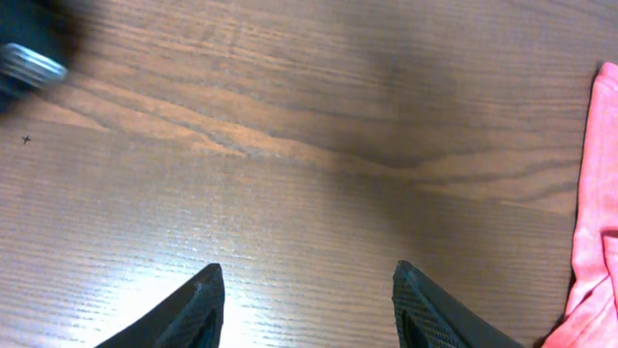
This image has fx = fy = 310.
### Please say if the red garment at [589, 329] is on the left or right of the tool.
Right, as far as I can tell.

### Robot, how far forward along the gripper's pointing direction is the red garment from your fingertips? No need to be exact.
102 mm more.

